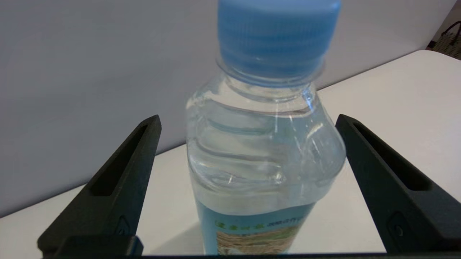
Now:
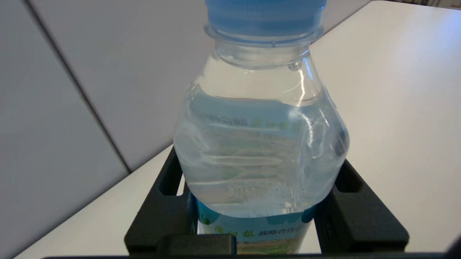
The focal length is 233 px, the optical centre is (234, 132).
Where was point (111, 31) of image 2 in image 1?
out of view
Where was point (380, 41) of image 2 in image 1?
[394, 124]
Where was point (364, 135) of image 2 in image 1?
out of view
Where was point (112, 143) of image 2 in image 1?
out of view
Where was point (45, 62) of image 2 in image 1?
out of view
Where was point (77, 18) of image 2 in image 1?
out of view
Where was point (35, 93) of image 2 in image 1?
out of view
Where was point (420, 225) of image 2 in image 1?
out of view
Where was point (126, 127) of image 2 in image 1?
out of view
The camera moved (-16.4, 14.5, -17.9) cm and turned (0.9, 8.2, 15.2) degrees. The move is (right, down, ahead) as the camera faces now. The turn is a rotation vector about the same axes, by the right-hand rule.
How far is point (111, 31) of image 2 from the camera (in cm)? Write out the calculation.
In image 1: out of view, so can't triangulate
Estimated depth ≈ 18.8 cm
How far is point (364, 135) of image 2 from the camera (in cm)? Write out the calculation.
In image 1: out of view, so can't triangulate
Estimated depth ≈ 29.8 cm
